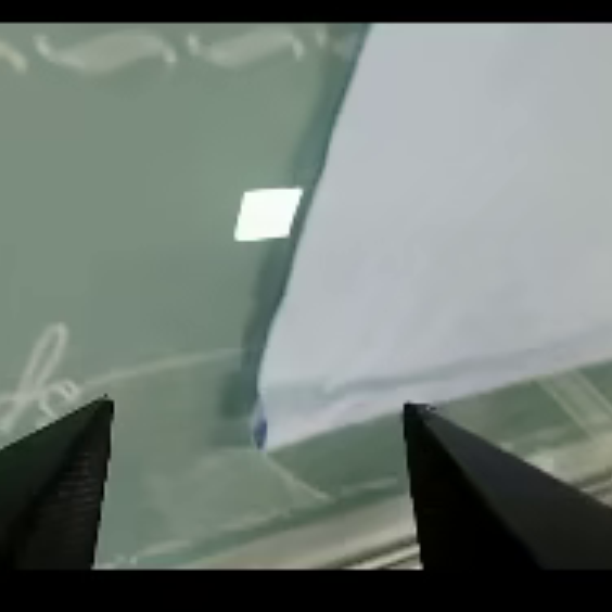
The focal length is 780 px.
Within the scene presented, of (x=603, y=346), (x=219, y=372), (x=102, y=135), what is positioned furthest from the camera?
(x=603, y=346)

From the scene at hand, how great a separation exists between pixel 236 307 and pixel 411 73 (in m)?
0.091

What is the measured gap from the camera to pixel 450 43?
22.9 cm

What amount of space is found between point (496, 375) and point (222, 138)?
197mm

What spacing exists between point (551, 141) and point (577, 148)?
1.4 cm

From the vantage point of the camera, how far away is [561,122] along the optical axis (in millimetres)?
270

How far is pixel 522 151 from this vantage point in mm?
270

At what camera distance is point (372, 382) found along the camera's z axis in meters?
0.319

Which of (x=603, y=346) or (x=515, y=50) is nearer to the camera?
(x=515, y=50)

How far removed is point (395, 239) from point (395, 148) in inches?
1.46

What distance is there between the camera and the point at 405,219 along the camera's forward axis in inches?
10.49

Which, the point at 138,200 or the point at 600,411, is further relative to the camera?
the point at 600,411

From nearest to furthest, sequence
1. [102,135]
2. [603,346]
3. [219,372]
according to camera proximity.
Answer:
[102,135], [219,372], [603,346]

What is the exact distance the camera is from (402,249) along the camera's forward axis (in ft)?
0.902

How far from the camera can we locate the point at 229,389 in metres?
0.282

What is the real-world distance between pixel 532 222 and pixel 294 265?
99 mm

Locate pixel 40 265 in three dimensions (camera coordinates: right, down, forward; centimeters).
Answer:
(-7.3, -1.1, 21.3)

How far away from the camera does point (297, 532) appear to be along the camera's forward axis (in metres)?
0.371

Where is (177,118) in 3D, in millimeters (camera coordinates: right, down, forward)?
(-34, -49, 205)

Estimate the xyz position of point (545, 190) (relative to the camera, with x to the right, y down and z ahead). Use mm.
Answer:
(87, -42, 289)

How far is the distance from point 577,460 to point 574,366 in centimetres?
10.0

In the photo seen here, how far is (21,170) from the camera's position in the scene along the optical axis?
0.637ft
